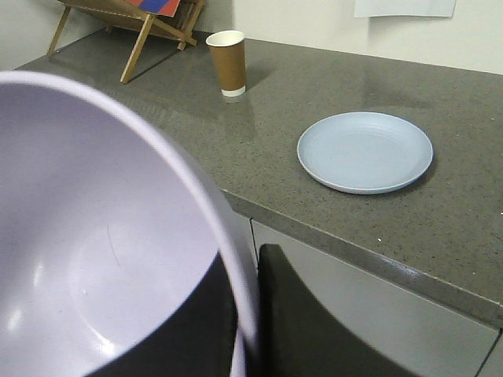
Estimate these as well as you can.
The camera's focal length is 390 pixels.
Q1. Left or right: which way does the plate at column 365, row 151 travel to reach the cup in this shot?
A1. left

Q2. Taking the bowl at column 95, row 236 as the reference, is the cup closer or farther from the camera's point of view?
A2. farther

Q3. So to get the bowl at column 95, row 236 to the plate at column 365, row 151, are we moving it closer to the camera or farther from the camera?
A3. farther

Q4. Is the cup small enough across to fit between gripper fingers set to 10 cm? Reply YES or NO.
A4. YES

